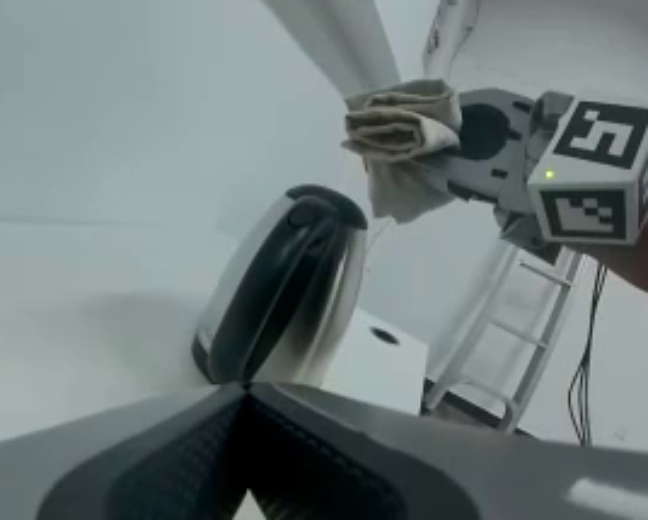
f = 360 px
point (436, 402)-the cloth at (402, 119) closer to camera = cloth at (402, 119)
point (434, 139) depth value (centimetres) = 26
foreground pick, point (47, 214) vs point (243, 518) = point (243, 518)
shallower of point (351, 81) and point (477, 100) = point (477, 100)
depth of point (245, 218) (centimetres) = 105
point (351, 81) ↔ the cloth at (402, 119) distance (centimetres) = 112
